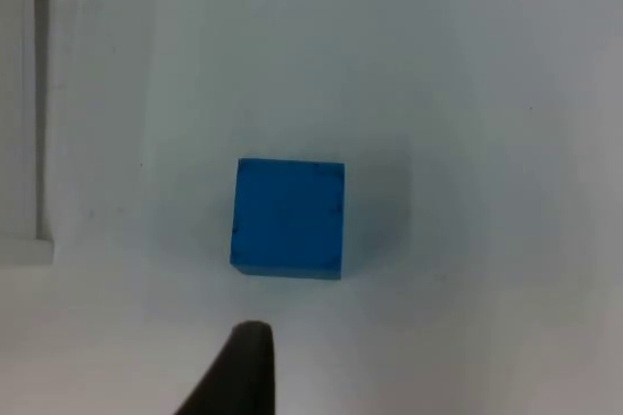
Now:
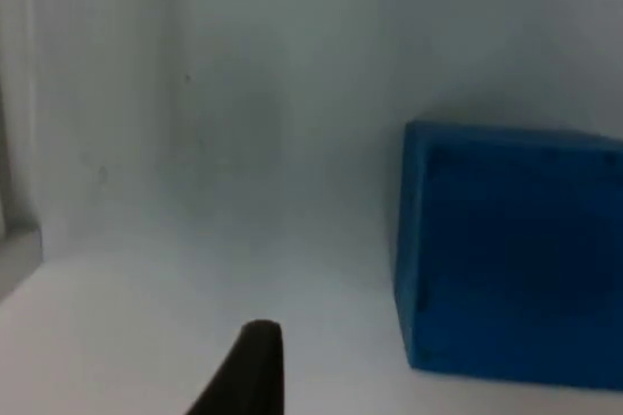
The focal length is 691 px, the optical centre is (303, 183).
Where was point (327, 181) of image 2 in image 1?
[212, 213]
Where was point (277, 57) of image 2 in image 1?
[189, 153]
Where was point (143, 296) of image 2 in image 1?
[109, 277]
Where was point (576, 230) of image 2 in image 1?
[301, 193]
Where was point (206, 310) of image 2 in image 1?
[143, 284]
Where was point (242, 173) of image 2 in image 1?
[168, 210]
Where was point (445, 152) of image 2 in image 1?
[246, 163]
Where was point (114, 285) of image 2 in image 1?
[93, 272]
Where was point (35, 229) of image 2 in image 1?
[51, 241]
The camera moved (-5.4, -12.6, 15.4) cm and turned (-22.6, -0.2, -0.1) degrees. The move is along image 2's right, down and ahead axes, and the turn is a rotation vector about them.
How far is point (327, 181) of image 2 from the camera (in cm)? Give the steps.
Same point in image 1: (212, 213)
Lens distortion: small
Without the rotation = (212, 213) rotated by (22.6, 0.2, 0.1) degrees = (209, -70)
Parallax in y = -70 - 181 = -251 px
Pixels from centre = -70 - 183 = -253 px
Depth = (focal length * move down - pixels from centre * move ahead) / parallax = (691 * (-12.6) - (-253) * 15.4) / (-251) = (-8706.6 - (-3896.2)) / (-251) = -4810.4 / (-251) = 19.2 cm
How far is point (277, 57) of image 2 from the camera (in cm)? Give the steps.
Same point in image 1: (189, 153)
Lens distortion: small
Without the rotation = (189, 153) rotated by (22.6, 0.2, 0.1) degrees = (180, -141)
Parallax in y = -141 - 57 = -198 px
Pixels from centre = -141 - 183 = -324 px
Depth = (focal length * move down - pixels from centre * move ahead) / parallax = (691 * (-12.6) - (-324) * 15.4) / (-198) = (-8706.6 - (-4989.6)) / (-198) = -3717 / (-198) = 18.8 cm
